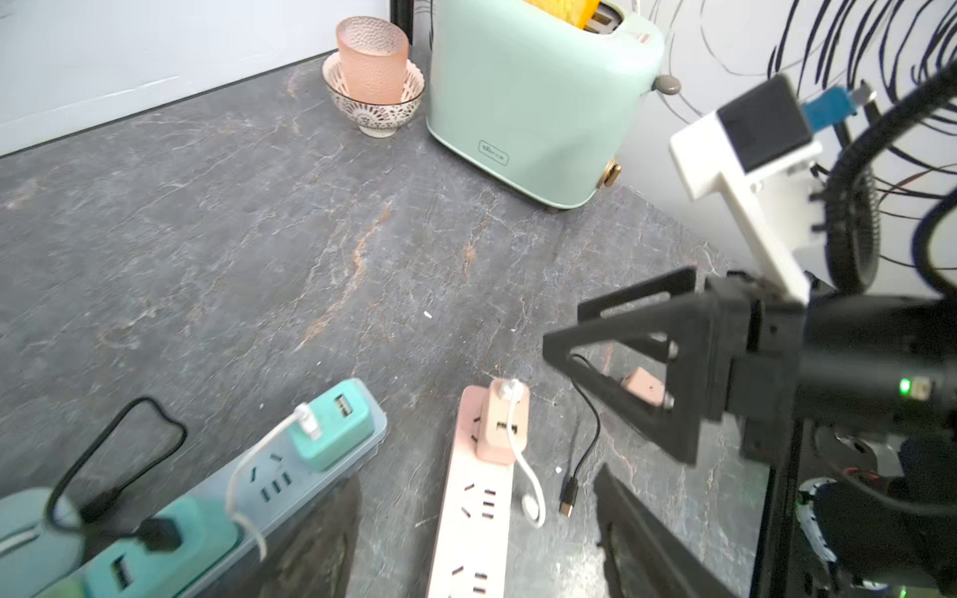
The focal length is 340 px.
Relative to the point where the closed fingertips meet, find the position of the teal charger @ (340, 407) along the camera axes x right, y down, z forward. Give the answer in inches.
=> (-3.0, 0.2, 3.7)
Estimate the pink power strip's position minus the fingertip point, component-wise along the camera axes x right, y down, z forward, in inches.
=> (0.0, 2.9, 4.9)
